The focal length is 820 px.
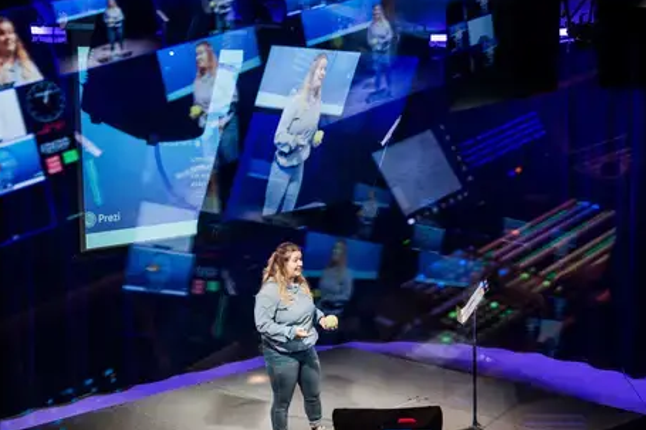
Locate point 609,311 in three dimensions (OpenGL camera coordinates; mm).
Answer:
(2608, -880, -7376)

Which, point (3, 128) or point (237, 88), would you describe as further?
point (237, 88)

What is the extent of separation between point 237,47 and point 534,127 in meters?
3.09

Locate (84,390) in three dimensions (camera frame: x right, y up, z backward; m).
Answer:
(-1.76, -1.30, -6.22)

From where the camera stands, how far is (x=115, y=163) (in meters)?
5.83

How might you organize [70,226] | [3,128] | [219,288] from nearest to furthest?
[3,128]
[70,226]
[219,288]

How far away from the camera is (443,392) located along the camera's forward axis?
21.2 ft

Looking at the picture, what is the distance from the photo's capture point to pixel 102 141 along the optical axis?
577cm

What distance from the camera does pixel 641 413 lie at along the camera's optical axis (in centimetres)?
610

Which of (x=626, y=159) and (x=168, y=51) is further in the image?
(x=626, y=159)

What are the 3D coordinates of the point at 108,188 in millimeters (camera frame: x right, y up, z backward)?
(-1498, 191, -5830)

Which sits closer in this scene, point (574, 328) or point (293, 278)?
point (293, 278)

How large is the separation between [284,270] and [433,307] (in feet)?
10.7

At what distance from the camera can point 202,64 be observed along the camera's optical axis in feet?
20.1

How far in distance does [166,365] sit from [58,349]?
3.10 feet

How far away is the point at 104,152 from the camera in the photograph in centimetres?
578

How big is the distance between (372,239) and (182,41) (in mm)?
2749

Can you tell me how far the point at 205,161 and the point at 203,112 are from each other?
378mm

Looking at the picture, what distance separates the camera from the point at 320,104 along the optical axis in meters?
6.82

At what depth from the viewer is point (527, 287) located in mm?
7772

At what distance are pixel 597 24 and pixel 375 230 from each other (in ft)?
9.30

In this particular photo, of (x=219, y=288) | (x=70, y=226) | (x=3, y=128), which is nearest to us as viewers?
(x=3, y=128)

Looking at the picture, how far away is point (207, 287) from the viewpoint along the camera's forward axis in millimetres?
6778
